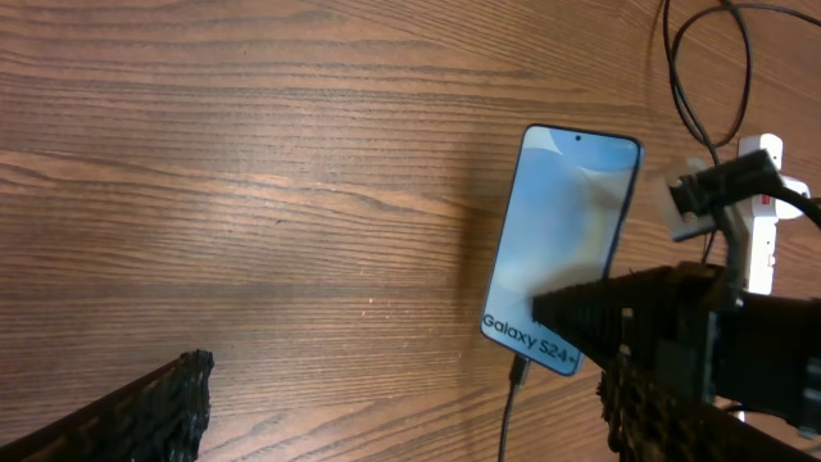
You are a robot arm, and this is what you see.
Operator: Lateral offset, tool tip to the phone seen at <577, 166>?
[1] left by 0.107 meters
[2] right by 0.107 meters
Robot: [2] right by 0.107 meters
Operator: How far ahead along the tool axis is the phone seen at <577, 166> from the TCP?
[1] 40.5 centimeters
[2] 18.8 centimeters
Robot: [2] 18.8 centimeters
